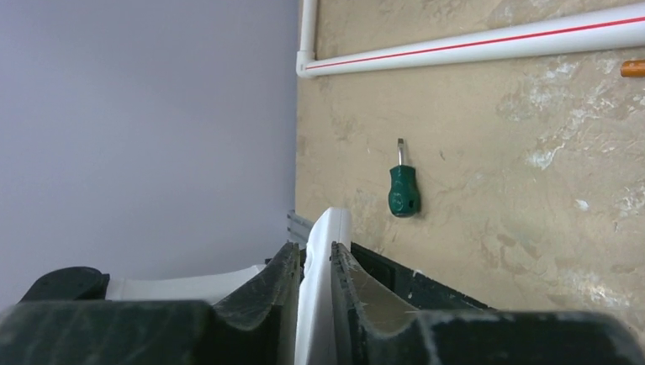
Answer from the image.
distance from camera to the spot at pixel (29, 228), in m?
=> 0.622
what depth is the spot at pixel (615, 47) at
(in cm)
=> 23.6
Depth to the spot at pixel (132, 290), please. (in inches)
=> 16.0
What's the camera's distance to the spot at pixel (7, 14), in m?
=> 0.584
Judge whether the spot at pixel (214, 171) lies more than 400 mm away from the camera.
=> yes
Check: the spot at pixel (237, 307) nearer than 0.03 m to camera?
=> no
